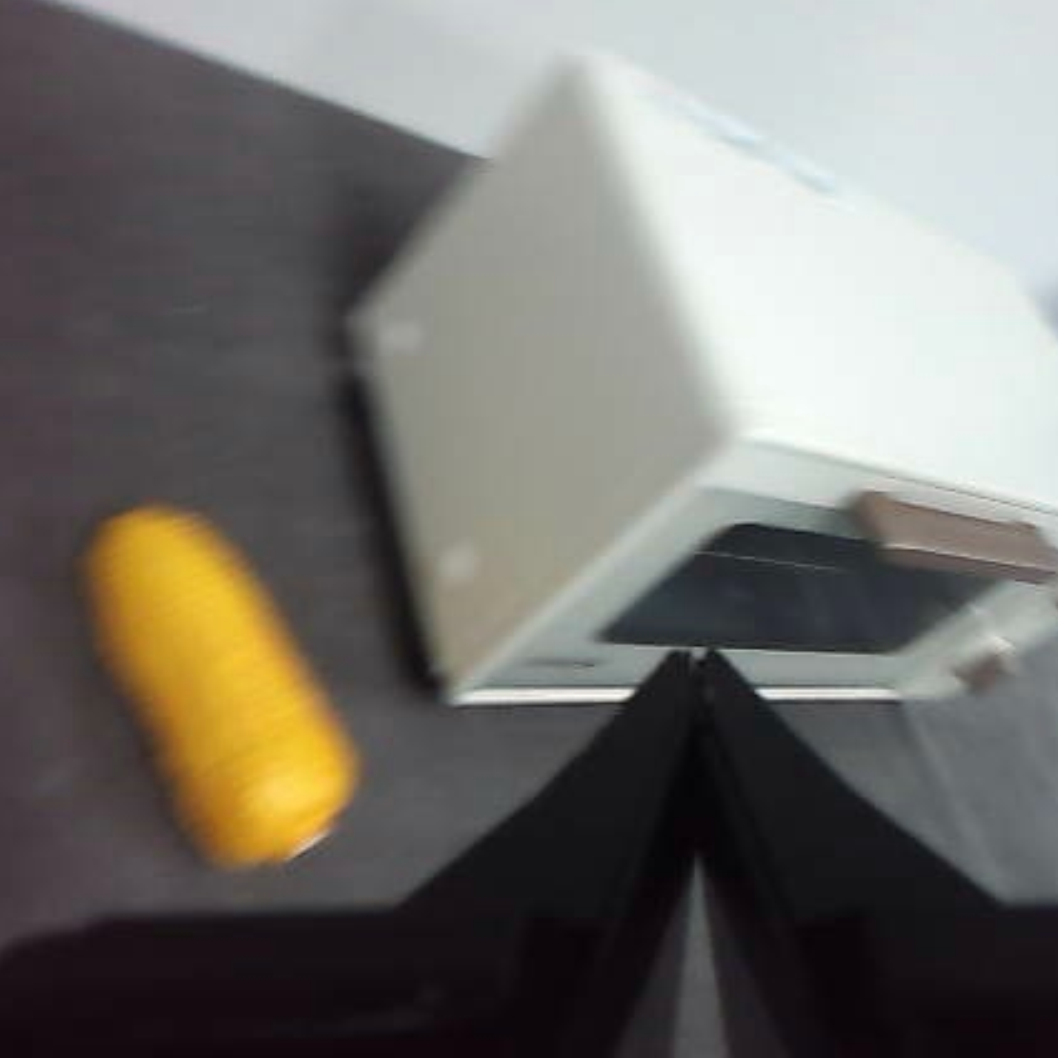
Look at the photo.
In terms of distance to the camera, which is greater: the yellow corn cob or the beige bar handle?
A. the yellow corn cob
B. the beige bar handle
B.

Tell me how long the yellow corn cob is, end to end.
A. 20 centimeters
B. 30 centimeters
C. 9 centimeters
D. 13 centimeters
D.

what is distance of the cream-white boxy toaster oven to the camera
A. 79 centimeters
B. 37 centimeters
B.

